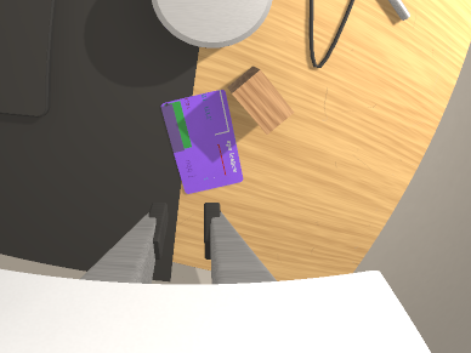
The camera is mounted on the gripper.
Align with the block at (260, 100): left or right? -> right
Please report the distance between the fingertips and the card at (203, 141). Measure in cm. No need to be exact. Leave out the unit. -> 14
tool tip to the surface at (153, 17), distance please
Measure in cm. No need to be exact. Leave out the unit. -> 16
Aligning with the surface at (420, 102). Lateral correction? Vertical correction? Measure in cm. No need to be exact. Leave out the unit. Use signs: + is left and down. -> (-23, -3)
